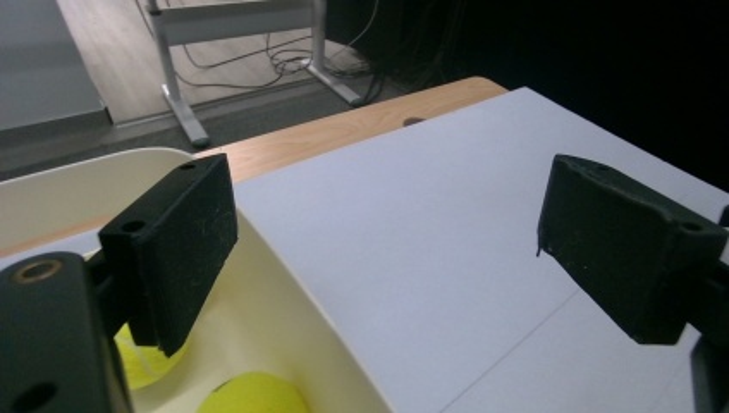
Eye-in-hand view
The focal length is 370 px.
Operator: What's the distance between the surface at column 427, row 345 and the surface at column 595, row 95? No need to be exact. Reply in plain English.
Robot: The estimated distance from the surface at column 595, row 95 to the surface at column 427, row 345 is 120 centimeters.
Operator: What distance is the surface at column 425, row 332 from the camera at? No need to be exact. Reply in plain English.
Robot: From the lens, the surface at column 425, row 332 is about 30 centimeters away.
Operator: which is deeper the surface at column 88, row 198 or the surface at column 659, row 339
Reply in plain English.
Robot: Of the surface at column 88, row 198 and the surface at column 659, row 339, the one farther from the camera is the surface at column 88, row 198.
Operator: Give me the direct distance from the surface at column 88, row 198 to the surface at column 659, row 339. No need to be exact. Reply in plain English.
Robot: The 3D distance between the surface at column 88, row 198 and the surface at column 659, row 339 comes to 25 centimeters.
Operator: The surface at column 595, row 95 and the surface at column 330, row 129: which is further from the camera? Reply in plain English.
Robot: Of the surface at column 595, row 95 and the surface at column 330, row 129, the camera is farther from the surface at column 595, row 95.
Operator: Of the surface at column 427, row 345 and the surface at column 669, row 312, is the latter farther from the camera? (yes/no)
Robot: No
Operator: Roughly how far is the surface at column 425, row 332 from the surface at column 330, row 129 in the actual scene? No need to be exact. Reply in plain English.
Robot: As the crow flies, the surface at column 425, row 332 to the surface at column 330, row 129 is 34 centimeters.
